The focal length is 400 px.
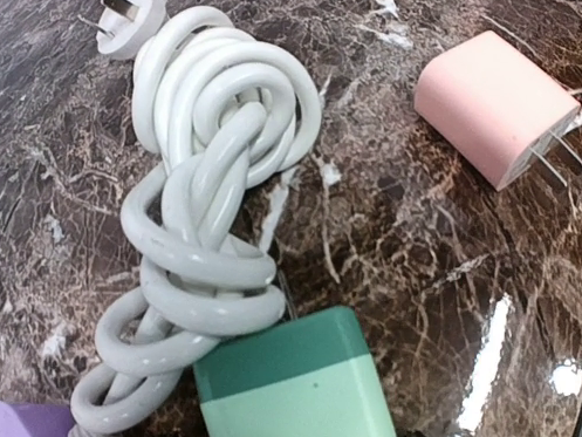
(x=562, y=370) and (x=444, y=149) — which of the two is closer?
(x=562, y=370)

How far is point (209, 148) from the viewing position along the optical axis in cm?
10.0

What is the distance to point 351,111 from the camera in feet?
0.48

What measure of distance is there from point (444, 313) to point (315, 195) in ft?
0.18

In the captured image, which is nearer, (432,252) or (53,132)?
(432,252)

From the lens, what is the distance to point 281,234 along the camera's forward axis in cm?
12.7

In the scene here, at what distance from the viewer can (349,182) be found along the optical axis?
0.13m

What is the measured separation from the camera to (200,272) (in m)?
0.08

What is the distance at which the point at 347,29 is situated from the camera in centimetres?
16.8

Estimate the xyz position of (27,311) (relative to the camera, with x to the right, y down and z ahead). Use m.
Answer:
(-0.100, 0.034, 0.127)

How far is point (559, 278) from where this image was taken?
4.23 inches

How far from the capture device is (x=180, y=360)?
0.08 metres

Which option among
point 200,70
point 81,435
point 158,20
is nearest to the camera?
point 81,435

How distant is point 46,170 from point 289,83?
119 millimetres

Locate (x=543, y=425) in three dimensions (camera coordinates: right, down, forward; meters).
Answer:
(0.074, 0.058, 0.089)

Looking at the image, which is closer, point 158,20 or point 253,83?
point 253,83

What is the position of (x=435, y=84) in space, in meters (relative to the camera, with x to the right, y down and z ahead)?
(0.046, -0.043, 0.119)

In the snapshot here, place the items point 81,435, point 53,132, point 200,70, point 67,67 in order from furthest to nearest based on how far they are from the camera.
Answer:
point 67,67, point 53,132, point 200,70, point 81,435

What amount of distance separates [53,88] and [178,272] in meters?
0.17

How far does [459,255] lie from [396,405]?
0.05 meters

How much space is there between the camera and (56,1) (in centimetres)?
23.8

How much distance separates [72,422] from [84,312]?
0.04 m

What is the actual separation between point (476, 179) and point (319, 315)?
3.07 inches
